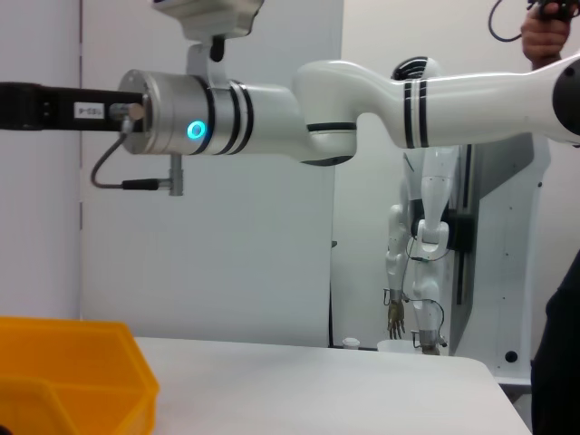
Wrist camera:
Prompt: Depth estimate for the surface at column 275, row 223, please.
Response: Roughly 852 mm

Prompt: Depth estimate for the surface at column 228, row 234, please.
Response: Roughly 862 mm

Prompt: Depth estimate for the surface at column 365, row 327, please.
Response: Roughly 2693 mm

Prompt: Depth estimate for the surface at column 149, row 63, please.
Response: Roughly 848 mm

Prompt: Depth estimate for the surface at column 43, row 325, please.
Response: Roughly 519 mm

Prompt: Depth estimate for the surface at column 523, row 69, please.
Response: Roughly 2607 mm

